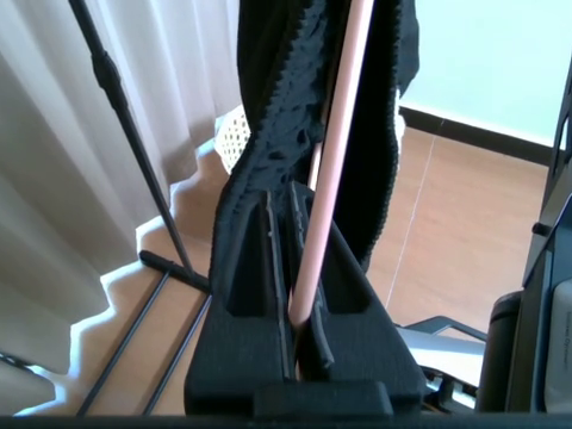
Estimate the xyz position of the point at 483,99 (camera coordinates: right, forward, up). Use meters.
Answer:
(0.681, 1.411, 0.400)

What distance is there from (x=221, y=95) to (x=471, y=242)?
1012 mm

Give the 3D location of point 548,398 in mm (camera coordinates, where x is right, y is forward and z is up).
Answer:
(163, 255, -115)

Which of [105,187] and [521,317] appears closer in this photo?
[521,317]

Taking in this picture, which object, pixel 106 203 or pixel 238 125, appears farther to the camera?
pixel 238 125

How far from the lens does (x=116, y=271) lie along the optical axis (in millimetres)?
1193

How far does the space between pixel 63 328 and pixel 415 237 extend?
1.117m

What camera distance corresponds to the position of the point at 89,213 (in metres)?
0.952

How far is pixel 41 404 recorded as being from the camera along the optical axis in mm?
977

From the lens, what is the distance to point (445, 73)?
1.390 m

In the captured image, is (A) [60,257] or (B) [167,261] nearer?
(A) [60,257]

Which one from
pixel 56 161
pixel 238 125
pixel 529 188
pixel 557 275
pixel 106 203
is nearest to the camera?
pixel 557 275

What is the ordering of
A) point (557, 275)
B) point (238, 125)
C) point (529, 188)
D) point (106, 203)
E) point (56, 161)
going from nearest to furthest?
point (557, 275) < point (56, 161) < point (106, 203) < point (238, 125) < point (529, 188)

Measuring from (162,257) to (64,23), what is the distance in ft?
2.410

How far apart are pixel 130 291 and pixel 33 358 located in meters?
0.350

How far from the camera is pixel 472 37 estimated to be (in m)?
1.267

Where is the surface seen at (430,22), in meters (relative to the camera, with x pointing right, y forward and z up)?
(0.459, 1.282, 0.615)

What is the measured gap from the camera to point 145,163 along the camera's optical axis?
0.706 meters

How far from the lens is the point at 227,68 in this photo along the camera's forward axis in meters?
1.406

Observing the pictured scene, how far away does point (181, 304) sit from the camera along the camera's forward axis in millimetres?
1172

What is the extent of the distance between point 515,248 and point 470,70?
604mm

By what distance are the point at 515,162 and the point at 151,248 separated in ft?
4.442

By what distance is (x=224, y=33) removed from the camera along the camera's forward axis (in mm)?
1287
